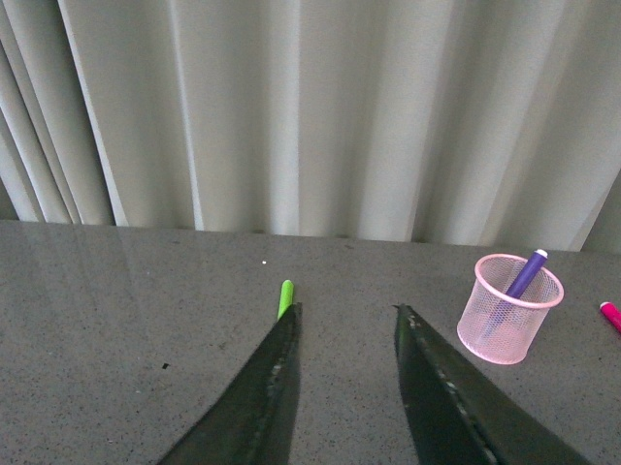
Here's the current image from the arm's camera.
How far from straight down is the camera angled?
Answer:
60 degrees
